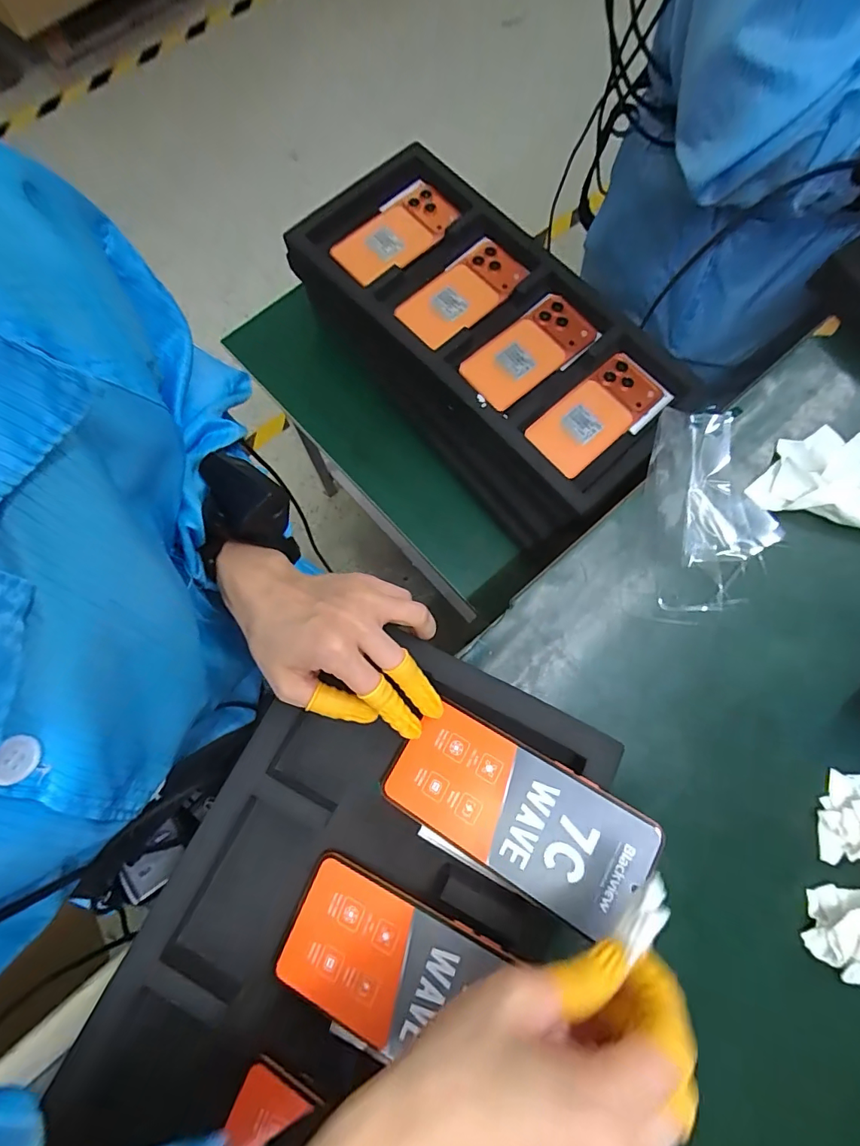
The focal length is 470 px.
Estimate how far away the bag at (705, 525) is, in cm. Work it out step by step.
Edge pixels: (675, 409), (712, 612)
Physical span across the view ≈ 16.4 cm
Apparent span = √((712 − 675)² + (612 − 409)²) = 206 px
Distance = focal length × physical span / apparent span = 470 × 16.4 / 206 = 37.4 cm
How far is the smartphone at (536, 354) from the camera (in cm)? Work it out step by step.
Edge pixels: (477, 393), (579, 314)
Physical span across the view ≈ 15.1 cm
Apparent span = √((579 − 477)² + (393 − 314)²) = 129 px
Distance = focal length × physical span / apparent span = 470 × 15.1 / 129 = 55.0 cm
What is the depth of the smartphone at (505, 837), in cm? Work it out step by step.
Edge pixels: (404, 746), (635, 890)
Physical span across the view ≈ 17.0 cm
Apparent span = √((635 − 404)² + (890 − 746)²) = 272 px
Distance = focal length × physical span / apparent span = 470 × 17.0 / 272 = 29.4 cm
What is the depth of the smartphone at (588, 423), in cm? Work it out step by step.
Edge pixels: (546, 459), (647, 373)
Physical span across the view ≈ 15.0 cm
Apparent span = √((647 − 546)² + (459 − 373)²) = 133 px
Distance = focal length × physical span / apparent span = 470 × 15.0 / 133 = 53.0 cm
